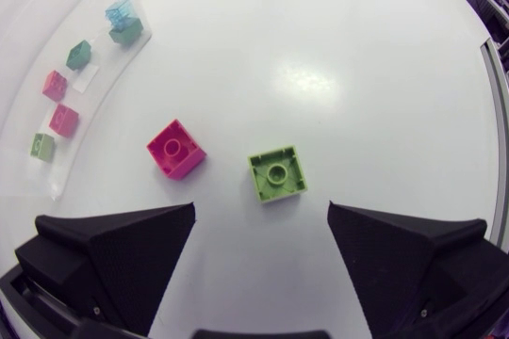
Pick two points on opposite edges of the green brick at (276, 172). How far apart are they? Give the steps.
Physical span ≈ 3.2 cm
Edge pixels: (271, 150), (283, 197)
Apparent span = √((283 - 271)² + (197 - 150)²) = 49 px
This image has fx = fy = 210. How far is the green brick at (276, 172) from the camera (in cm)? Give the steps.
Distance from the camera = focal length × physical span / apparent span = 210 × 3.2 / 49 = 13.7 cm
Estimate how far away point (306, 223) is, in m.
0.147
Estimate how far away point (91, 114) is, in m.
0.178
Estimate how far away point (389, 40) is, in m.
0.190
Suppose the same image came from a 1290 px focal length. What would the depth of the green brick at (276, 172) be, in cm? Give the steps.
Distance from the camera = focal length × physical span / apparent span = 1290 × 3.2 / 49 = 84.2 cm
